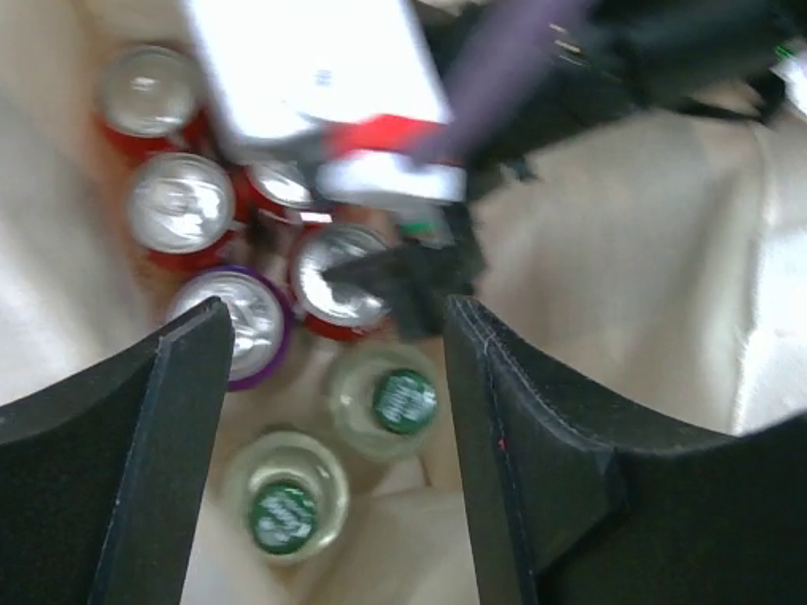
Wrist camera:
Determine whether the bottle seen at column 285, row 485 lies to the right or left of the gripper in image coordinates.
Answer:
Left.
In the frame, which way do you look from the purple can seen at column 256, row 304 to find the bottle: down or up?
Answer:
Down.
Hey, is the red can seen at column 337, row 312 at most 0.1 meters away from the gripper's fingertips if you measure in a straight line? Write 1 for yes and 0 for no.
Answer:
0
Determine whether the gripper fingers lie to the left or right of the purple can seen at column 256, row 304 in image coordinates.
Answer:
Right.
